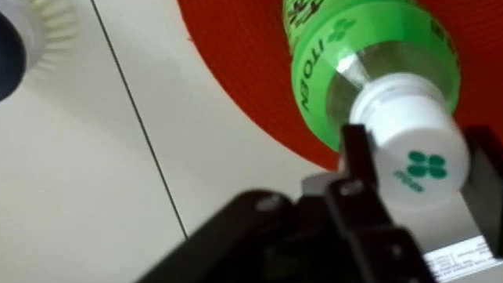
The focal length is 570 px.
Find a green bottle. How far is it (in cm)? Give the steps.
Location: (374, 69)
Edges: (293, 91), (458, 68)
Apparent size = sqrt((458 - 293)^2 + (91 - 68)^2) = 167 px
True size: about 6.4 cm
Distance = focal length * true size / apparent size = 570 * 6.4 / 167 = 21.8 cm
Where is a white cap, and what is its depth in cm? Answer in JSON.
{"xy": [416, 136], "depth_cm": 16.1}
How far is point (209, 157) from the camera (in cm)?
39.8
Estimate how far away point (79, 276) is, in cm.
42.3
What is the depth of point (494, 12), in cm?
37.6
